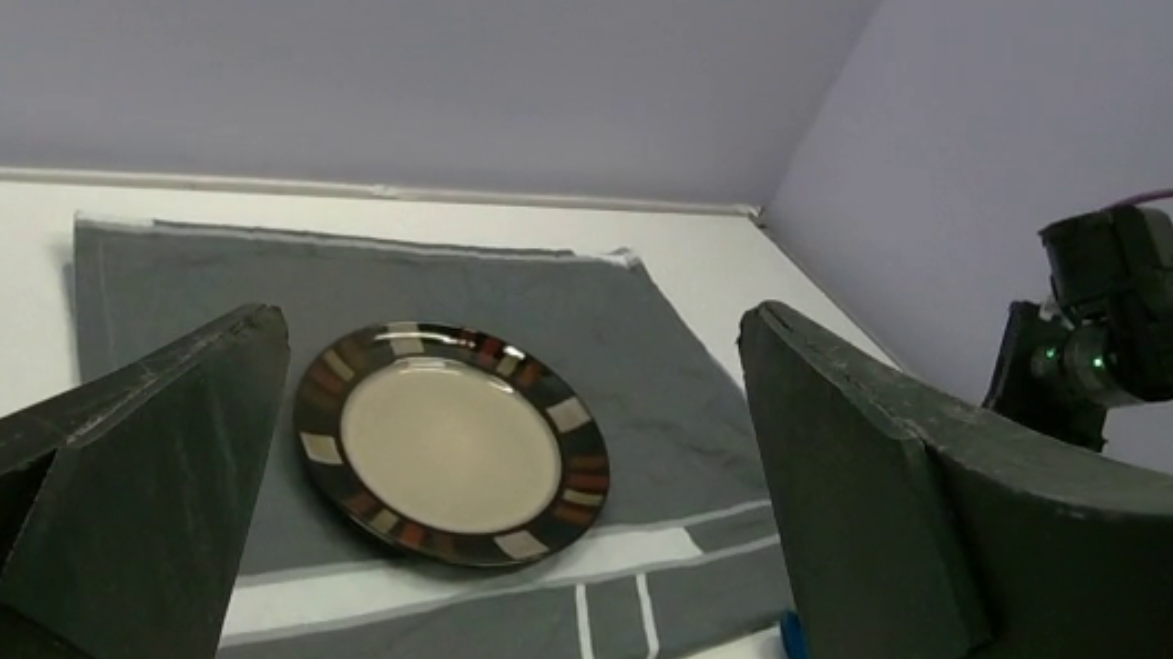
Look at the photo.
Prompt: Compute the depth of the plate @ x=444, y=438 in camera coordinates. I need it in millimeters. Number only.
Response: 603

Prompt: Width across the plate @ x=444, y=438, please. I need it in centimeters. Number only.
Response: 22.0

